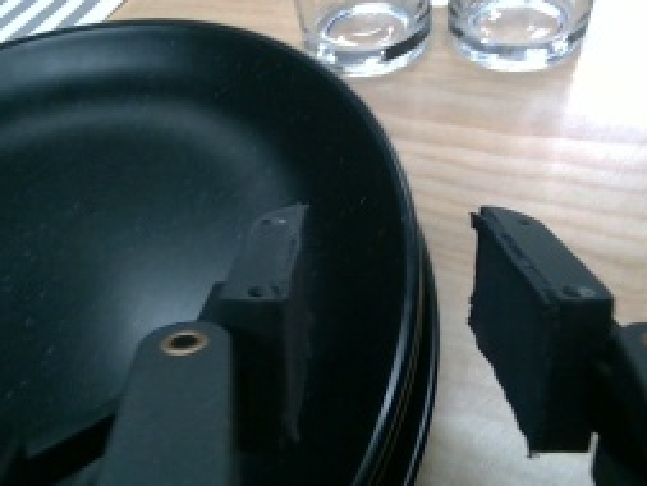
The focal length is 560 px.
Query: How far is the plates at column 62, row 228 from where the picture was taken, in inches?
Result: 7.0
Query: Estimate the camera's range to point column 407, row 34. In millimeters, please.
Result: 222
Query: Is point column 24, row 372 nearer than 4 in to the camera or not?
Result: no
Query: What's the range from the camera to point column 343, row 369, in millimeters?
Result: 101
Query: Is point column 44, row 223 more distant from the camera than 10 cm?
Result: yes
